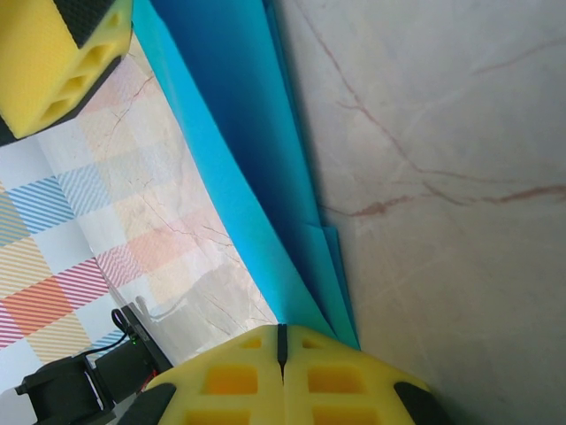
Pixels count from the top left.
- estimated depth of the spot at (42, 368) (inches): 16
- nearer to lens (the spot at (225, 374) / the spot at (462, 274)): spot at (462, 274)
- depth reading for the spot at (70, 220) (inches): 25
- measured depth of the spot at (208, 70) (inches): 3
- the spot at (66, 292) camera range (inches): 26
